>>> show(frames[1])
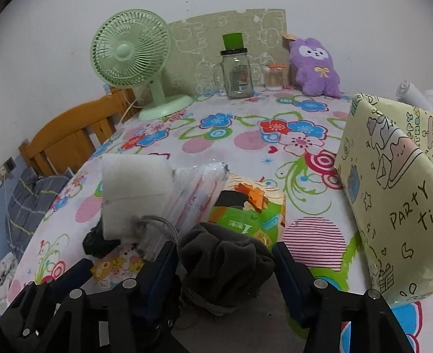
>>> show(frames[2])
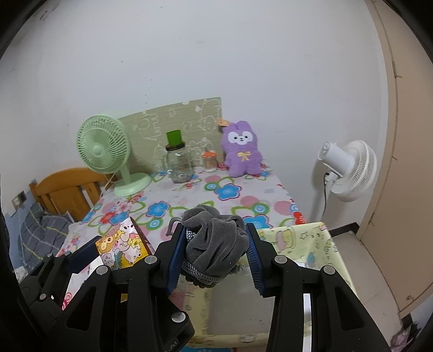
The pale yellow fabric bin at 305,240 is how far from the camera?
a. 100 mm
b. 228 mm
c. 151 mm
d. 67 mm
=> b
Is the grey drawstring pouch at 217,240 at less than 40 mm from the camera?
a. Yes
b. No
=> b
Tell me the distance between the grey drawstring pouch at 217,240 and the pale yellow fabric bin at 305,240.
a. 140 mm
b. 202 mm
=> b
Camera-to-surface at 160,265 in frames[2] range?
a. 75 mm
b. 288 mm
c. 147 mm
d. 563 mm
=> a
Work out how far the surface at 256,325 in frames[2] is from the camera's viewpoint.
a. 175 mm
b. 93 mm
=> a
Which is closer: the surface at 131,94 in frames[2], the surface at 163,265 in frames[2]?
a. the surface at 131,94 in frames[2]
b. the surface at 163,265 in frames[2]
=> b
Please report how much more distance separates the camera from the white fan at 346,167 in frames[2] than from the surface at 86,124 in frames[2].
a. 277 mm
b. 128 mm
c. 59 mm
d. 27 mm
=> b
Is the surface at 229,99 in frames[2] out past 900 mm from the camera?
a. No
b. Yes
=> a
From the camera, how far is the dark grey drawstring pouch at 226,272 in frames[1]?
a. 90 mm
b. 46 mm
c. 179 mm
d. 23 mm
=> a
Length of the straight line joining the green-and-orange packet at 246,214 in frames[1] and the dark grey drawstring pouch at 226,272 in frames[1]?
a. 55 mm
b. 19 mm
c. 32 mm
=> a
